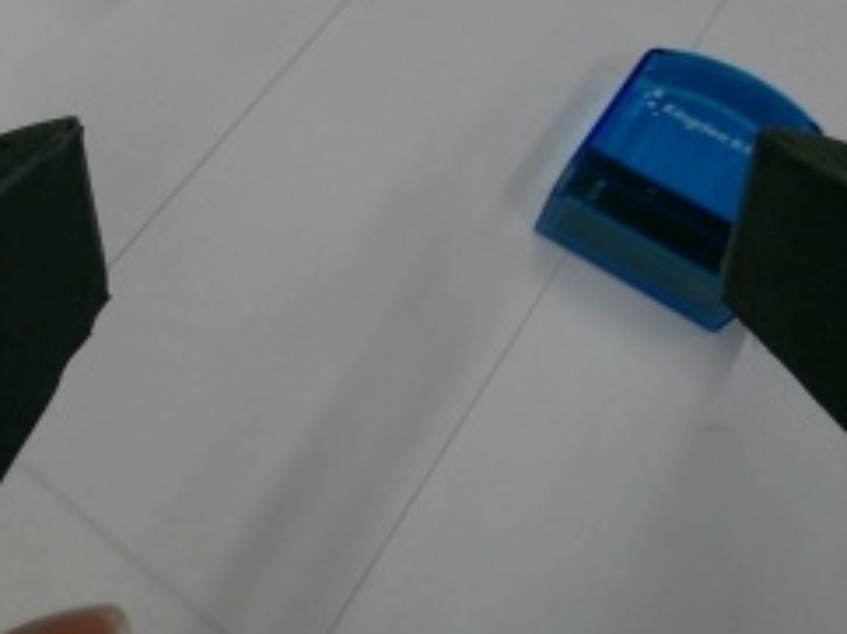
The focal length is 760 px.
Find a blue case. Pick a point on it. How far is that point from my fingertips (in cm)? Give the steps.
Where the fingertips would meet: pixel (397, 202), depth ≈ 10.8 cm
Blue case: pixel (677, 187), depth ≈ 17.5 cm
Forward = object depth − fingertip depth = 17.5 − 10.8 = 6.7 cm
Right of the fingertips ≈ 6.7 cm
Down from the fingertips ≈ -0.6 cm
Distance = √(forward² + right² + down²) = √(6.7² + 6.7² + (-0.6)²) = 9.5 cm
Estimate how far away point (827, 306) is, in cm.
8.1
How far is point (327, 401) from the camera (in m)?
0.177
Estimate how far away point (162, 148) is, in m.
0.206
